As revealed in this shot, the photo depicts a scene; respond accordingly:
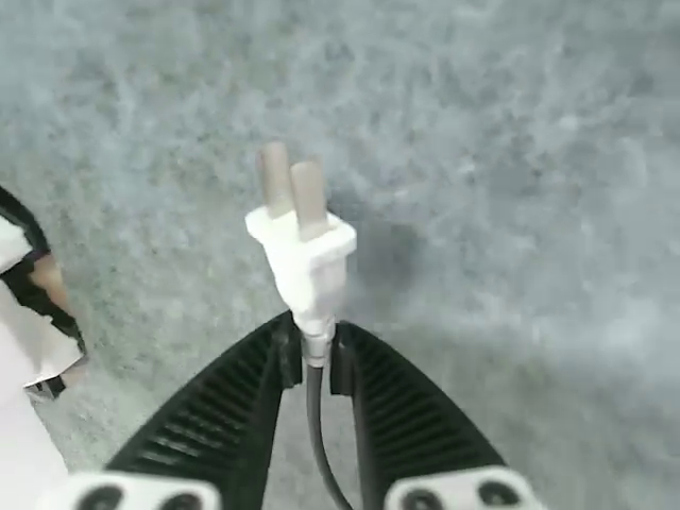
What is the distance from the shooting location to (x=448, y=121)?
9.4 cm

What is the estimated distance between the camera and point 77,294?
0.626 ft

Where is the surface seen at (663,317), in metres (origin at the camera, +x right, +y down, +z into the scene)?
(0.062, 0.012, 0.096)

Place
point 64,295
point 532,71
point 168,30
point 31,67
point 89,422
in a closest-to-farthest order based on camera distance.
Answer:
point 532,71 < point 168,30 < point 31,67 < point 64,295 < point 89,422

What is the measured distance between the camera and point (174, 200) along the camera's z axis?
0.139 meters

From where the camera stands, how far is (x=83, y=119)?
13.8cm

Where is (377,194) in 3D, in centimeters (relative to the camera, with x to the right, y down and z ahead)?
(0.6, -1.4, 10.9)

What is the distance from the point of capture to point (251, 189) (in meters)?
0.125

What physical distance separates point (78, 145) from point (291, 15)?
87 millimetres

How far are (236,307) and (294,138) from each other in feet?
0.212

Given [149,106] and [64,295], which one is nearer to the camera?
[149,106]

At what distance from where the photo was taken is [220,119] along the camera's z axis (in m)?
0.117

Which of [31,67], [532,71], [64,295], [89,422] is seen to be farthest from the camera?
[89,422]

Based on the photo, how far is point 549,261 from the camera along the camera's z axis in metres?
0.100

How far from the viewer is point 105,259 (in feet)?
0.558

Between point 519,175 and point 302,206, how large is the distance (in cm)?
4.3

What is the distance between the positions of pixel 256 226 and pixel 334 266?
0.062ft

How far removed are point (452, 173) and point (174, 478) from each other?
7.5cm

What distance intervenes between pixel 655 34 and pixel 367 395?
81 mm

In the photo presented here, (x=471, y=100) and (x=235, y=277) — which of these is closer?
(x=471, y=100)

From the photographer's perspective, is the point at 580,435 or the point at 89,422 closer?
the point at 580,435

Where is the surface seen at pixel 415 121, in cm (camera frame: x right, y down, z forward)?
(1.3, -2.7, 9.7)

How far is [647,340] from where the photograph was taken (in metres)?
0.100
